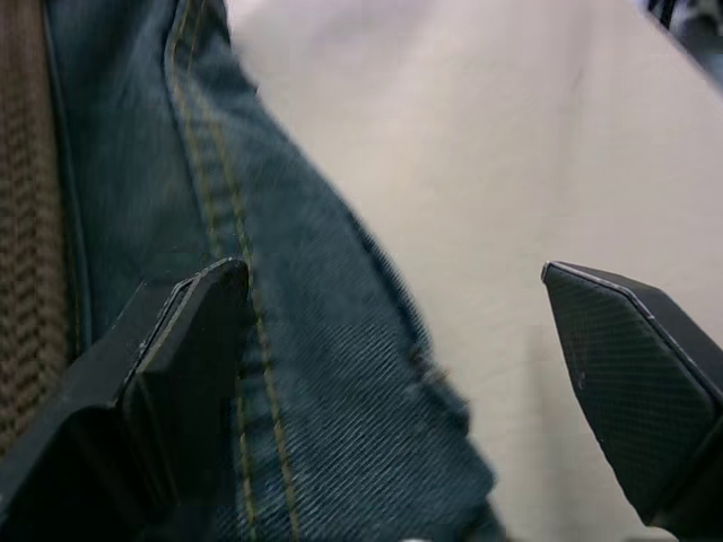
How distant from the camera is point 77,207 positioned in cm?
12.7

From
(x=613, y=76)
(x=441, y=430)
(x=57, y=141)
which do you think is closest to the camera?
(x=441, y=430)

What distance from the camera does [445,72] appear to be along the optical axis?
0.247 meters

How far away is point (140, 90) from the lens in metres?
0.152

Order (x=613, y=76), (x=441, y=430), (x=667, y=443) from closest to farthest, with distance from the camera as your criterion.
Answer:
1. (x=667, y=443)
2. (x=441, y=430)
3. (x=613, y=76)

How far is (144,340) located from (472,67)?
243 mm

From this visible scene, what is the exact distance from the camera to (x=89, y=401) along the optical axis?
0.174ft

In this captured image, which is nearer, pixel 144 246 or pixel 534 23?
pixel 144 246

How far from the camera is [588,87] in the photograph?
0.785 ft

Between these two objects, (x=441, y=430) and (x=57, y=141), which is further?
(x=57, y=141)

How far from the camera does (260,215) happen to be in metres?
0.125

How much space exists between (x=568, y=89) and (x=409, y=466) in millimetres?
226

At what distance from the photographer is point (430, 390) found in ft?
0.325

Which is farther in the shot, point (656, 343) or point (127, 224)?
point (127, 224)

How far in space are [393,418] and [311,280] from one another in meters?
0.040

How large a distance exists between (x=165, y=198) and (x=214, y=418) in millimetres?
75

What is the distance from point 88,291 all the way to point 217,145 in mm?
57

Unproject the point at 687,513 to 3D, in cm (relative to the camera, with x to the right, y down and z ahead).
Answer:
(4.5, 3.4, 6.1)

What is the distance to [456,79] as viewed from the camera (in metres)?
0.243

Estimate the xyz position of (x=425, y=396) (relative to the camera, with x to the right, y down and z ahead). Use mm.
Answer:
(14, 28, 98)

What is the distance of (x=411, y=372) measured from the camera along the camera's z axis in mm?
100

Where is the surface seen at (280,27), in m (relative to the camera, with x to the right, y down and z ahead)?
(-0.051, -0.152, 0.278)

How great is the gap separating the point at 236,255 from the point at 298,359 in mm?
34
